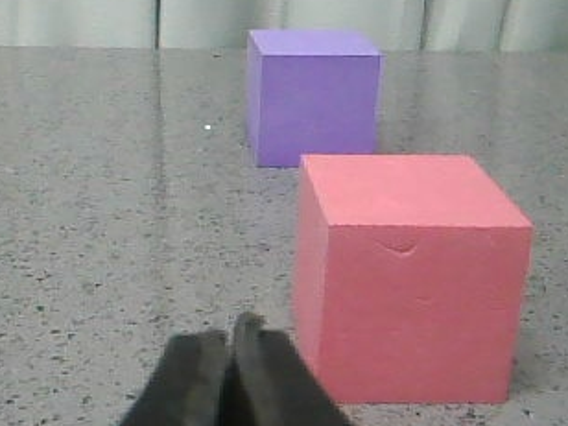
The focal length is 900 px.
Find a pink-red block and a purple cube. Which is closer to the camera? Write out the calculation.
Pink-red block: pixel (412, 260), depth ≈ 26.1 cm
Purple cube: pixel (312, 85), depth ≈ 45.7 cm
Comparison: 26.1 < 45.7
Closer: pink-red block
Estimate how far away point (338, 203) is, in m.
0.27
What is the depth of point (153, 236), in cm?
38.7
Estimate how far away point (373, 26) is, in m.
0.71
